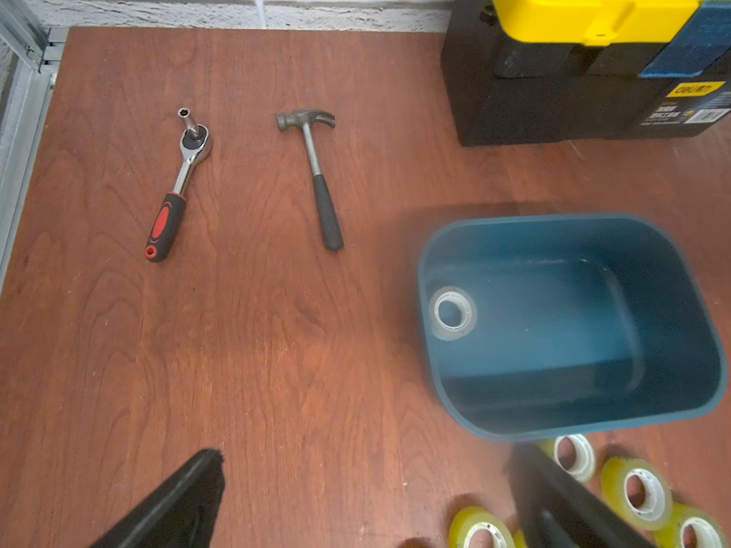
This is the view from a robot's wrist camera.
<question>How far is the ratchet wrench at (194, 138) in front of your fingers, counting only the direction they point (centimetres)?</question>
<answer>Close to 30.2 cm.</answer>
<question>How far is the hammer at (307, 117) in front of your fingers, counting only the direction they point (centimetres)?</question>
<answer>Close to 33.6 cm.</answer>
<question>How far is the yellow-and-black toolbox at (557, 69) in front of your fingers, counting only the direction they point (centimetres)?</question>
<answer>Close to 25.4 cm.</answer>
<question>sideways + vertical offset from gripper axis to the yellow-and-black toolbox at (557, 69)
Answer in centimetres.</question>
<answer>Shift 16.3 cm right and 12.1 cm up.</answer>
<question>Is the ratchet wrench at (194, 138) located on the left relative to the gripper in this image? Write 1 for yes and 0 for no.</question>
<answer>1</answer>
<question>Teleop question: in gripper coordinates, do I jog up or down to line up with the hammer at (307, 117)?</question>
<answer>Move up.</answer>
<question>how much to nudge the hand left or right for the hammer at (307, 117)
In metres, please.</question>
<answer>It comes to 0.072 m left.</answer>
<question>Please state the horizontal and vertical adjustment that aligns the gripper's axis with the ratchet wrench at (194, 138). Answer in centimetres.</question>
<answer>It's 19.0 cm left and 6.7 cm up.</answer>
